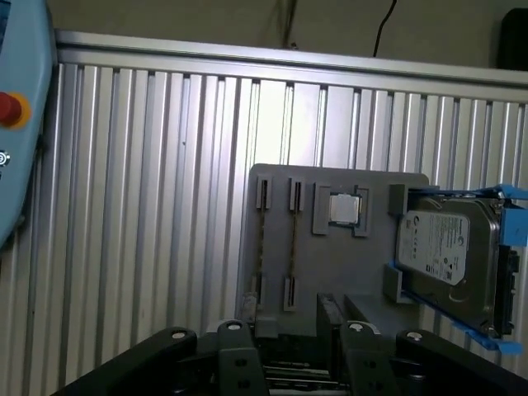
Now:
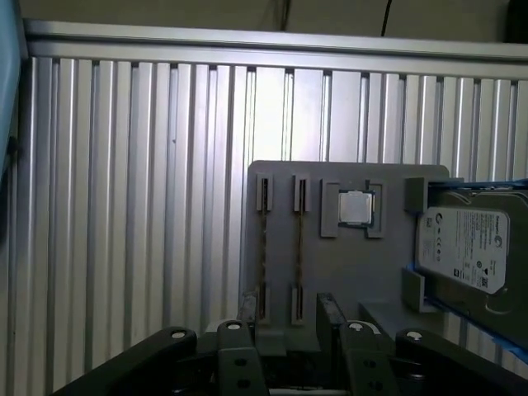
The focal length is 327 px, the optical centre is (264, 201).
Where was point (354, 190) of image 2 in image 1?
[343, 194]
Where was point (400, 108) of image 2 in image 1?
[388, 121]
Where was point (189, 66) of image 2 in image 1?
[200, 76]
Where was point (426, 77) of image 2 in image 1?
[411, 95]
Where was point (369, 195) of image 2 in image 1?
[356, 198]
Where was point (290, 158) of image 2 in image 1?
[288, 162]
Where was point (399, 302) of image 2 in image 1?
[380, 294]
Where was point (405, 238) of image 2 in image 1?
[388, 237]
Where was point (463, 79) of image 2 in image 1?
[444, 98]
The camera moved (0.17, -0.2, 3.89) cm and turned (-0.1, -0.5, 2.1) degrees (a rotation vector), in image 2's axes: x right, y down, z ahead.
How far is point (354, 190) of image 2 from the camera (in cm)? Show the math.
Match in image 1: (343, 194)
Lens distortion: small
Corrected for the turn = (343, 194) rotated by (0.1, 0.5, -2.1) degrees = (346, 190)
Disparity in x = 346 - 354 = -8 px, too small to triangulate
Estimated depth ≈ 32.3 cm
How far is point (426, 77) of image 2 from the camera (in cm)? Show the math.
Match in image 1: (411, 95)
Lens distortion: small
Corrected for the turn = (411, 95) rotated by (0.1, 0.5, -2.1) degrees = (411, 89)
Disparity in x = 411 - 426 = -15 px
Pixels from centre = 411 - 264 = 147 px
Depth = (focal length · move right - pixels from centre · move ahead) / disparity = (327 · 0.17 - 147 · 3.89) / (-15) = (55.59 - 571.83) / (-15) = -516.24 / (-15) = 34.4 cm
